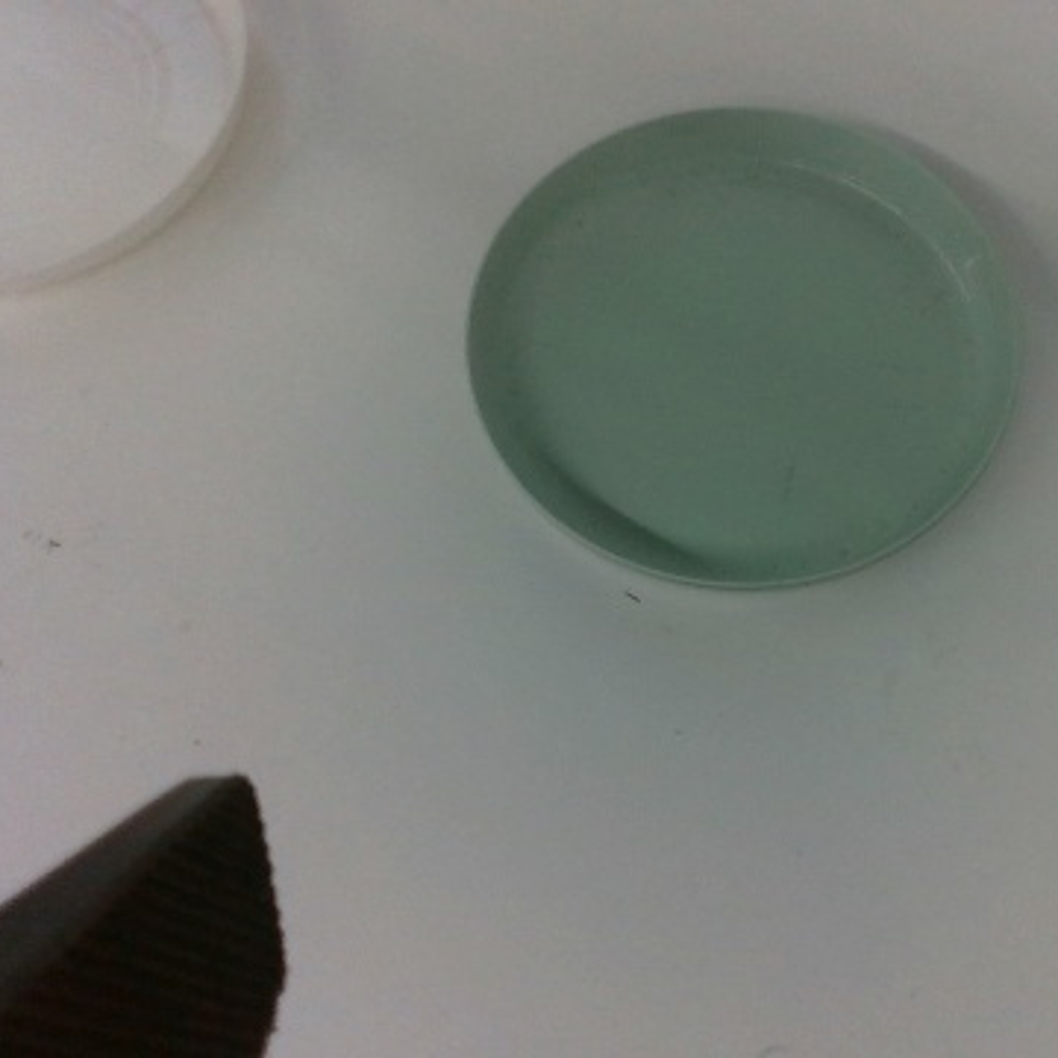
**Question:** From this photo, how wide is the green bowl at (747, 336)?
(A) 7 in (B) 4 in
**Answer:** (A)

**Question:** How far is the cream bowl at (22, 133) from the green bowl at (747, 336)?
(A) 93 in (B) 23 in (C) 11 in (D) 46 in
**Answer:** (C)

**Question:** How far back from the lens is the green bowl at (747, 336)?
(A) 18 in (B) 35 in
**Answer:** (A)

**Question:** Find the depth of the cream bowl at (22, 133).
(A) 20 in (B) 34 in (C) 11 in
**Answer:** (A)

